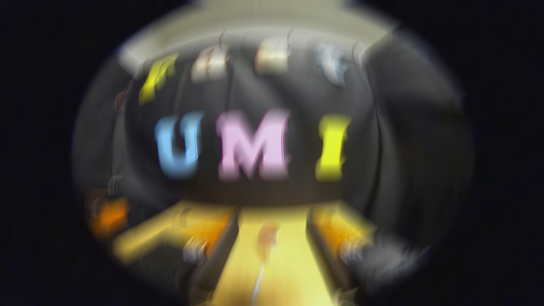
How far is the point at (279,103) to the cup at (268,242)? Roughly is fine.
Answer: Best guess: 69 cm.
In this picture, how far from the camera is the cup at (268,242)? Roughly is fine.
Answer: I'd say 38 cm.
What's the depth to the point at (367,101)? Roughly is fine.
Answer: 65 cm.
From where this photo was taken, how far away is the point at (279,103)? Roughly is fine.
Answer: Estimated at 64 cm.
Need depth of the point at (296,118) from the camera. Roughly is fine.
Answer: Somewhere near 65 cm.
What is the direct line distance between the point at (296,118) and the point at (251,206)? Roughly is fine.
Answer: Best guess: 60 cm.
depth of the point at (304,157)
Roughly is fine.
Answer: Somewhere near 68 cm.
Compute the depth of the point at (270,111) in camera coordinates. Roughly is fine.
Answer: 63 cm or so.
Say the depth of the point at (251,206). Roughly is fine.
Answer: Approximately 73 cm.
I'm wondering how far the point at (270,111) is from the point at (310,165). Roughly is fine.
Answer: They're about 37 cm apart.
